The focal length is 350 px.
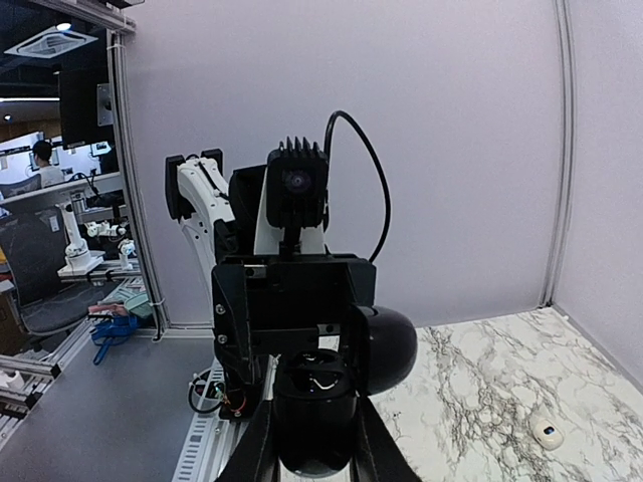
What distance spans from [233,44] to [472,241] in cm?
68.7

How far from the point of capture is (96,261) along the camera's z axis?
1212 mm

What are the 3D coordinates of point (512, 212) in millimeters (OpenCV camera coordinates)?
(488, -64, 745)

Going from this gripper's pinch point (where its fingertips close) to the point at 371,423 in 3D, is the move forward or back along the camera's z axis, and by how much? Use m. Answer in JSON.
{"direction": "back", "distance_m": 0.018}

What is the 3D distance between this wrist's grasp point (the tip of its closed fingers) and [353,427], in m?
0.021

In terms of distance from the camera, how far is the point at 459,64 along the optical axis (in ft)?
2.088

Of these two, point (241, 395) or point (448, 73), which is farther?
point (448, 73)

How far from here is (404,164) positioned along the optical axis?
2.302 ft

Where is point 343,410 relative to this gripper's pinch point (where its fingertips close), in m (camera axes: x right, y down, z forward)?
(0.006, -0.013, -0.021)

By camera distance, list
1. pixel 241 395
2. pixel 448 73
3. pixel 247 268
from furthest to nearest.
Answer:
1. pixel 448 73
2. pixel 241 395
3. pixel 247 268

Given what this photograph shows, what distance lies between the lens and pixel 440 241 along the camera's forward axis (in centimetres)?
75.7

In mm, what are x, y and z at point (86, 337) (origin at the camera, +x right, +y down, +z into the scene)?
(-595, 261, 753)

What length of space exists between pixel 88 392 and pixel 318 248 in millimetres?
641

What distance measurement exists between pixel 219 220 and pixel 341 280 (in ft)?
0.715

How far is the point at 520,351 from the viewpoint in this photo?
0.605 meters

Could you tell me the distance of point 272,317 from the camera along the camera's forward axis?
0.232m

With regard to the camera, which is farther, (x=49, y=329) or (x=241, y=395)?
(x=49, y=329)

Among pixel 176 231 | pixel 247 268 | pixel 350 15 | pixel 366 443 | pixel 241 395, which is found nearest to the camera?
pixel 366 443

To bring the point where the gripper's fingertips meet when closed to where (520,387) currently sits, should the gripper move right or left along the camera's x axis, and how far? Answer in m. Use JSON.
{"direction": "right", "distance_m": 0.378}

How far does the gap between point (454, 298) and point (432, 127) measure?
0.418m

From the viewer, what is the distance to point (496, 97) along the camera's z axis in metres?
0.661

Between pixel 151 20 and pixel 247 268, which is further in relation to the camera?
pixel 151 20

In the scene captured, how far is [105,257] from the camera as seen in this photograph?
1256mm

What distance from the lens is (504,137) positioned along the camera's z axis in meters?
0.690

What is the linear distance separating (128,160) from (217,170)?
31.5 cm

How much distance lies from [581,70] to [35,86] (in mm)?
5317

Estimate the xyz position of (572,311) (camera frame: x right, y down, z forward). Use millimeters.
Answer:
(667, 188, 703)
